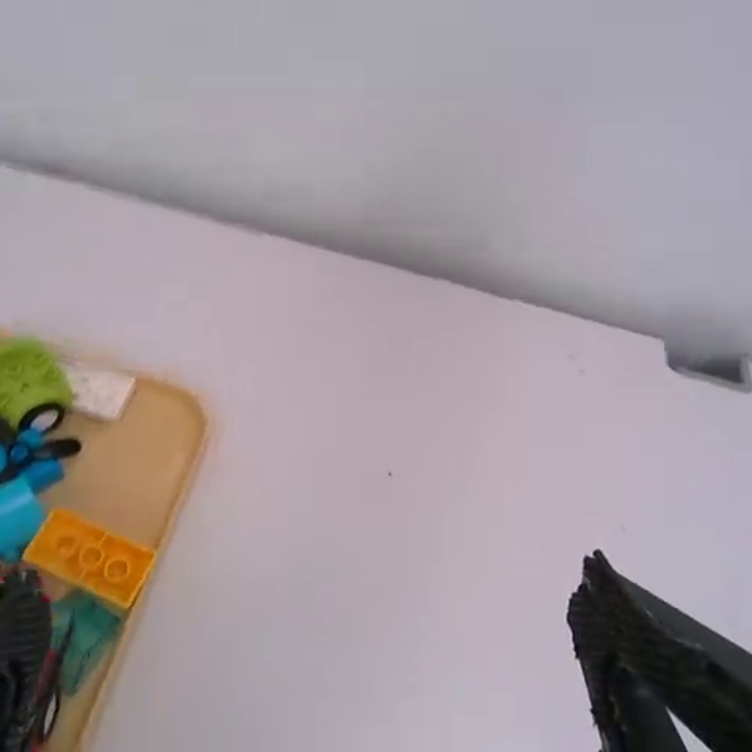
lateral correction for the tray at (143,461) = left
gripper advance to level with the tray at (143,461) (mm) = 251
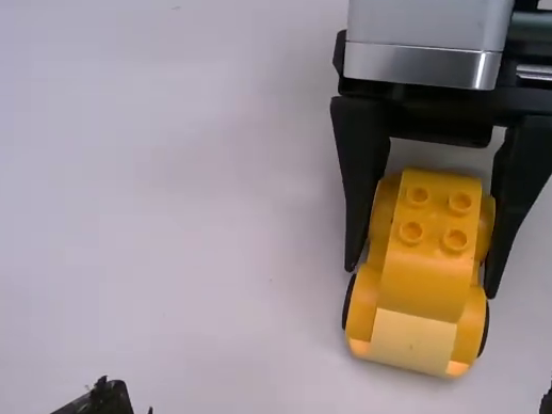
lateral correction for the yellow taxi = right
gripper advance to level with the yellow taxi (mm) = 71
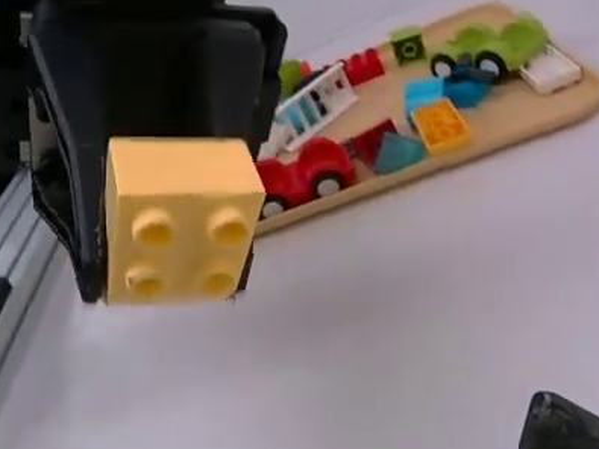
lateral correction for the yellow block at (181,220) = left
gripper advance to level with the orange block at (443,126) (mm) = 362
